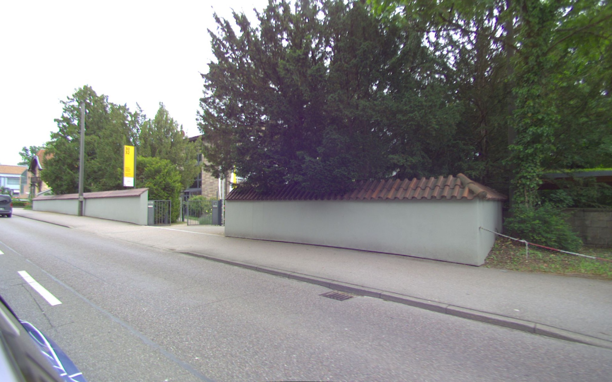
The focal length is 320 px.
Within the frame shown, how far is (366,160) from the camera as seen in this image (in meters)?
8.51

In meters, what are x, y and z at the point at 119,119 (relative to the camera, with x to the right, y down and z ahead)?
(-14.90, -5.59, 26.10)

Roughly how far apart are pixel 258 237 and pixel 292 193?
85.3 inches

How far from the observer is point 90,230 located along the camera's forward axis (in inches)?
657

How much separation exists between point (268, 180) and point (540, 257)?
8.18 meters

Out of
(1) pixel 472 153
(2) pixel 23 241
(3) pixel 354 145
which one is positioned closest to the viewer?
(3) pixel 354 145

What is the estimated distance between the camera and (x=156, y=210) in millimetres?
19433

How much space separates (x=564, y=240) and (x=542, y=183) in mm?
1638

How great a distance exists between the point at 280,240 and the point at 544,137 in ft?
27.9

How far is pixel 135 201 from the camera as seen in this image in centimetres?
1914

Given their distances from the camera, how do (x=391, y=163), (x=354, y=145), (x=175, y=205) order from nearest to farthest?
1. (x=391, y=163)
2. (x=354, y=145)
3. (x=175, y=205)

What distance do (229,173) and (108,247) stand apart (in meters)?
4.77

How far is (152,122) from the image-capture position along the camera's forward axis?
25.9m

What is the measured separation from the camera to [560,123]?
9.23 meters

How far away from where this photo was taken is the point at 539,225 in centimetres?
866

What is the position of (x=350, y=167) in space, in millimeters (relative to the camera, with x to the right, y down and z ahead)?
(1346, -600, 8620)

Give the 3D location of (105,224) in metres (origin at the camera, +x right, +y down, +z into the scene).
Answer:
(-12.00, 2.09, 19.46)

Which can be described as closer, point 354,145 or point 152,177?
point 354,145

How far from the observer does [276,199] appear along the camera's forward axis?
1101 cm

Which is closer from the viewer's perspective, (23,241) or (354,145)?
(354,145)

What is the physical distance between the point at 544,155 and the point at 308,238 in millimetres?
7424

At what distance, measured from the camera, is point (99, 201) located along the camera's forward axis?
2359 centimetres

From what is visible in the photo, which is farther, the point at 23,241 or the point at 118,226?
the point at 118,226
